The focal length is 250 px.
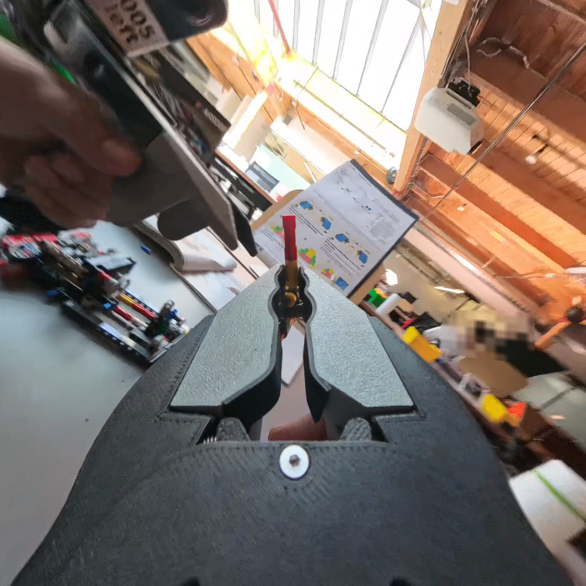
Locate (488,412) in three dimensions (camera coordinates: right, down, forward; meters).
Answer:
(1.333, 0.817, 1.677)

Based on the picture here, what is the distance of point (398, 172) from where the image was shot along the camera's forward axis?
14.612 ft

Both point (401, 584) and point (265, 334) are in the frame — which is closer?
point (401, 584)

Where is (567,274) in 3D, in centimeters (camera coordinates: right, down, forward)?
(439.4, -29.0, 393.1)

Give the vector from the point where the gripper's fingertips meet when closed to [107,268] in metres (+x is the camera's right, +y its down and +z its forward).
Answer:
(-0.187, -0.011, 0.095)

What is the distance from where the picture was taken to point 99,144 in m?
0.13

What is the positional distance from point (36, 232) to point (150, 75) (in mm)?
492

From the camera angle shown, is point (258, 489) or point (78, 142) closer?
point (258, 489)

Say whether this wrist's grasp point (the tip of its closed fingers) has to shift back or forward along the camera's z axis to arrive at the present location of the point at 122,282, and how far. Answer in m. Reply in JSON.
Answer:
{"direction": "forward", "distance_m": 0.090}

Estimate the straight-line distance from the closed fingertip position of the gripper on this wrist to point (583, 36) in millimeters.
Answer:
3640

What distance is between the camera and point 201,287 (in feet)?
1.36

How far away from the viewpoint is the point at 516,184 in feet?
11.23

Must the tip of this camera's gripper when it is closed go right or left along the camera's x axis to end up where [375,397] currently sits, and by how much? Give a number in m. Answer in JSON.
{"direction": "right", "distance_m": 0.023}

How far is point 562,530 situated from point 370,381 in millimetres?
521

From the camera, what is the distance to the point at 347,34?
3.85 m

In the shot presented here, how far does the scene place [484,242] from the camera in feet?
16.20

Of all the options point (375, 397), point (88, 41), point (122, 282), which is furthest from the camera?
point (122, 282)

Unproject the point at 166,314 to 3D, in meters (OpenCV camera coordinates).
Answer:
(-0.130, 0.022, 0.254)

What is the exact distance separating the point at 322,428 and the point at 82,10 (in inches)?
10.35

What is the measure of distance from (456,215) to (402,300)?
3537 mm

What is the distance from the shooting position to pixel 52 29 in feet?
0.40

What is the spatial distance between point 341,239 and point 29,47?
586 millimetres

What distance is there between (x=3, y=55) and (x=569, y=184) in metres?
4.85

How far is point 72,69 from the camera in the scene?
117 mm

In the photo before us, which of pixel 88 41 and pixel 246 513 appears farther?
pixel 88 41

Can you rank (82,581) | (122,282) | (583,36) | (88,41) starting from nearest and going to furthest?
1. (82,581)
2. (88,41)
3. (122,282)
4. (583,36)

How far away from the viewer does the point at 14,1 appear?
36.2 cm
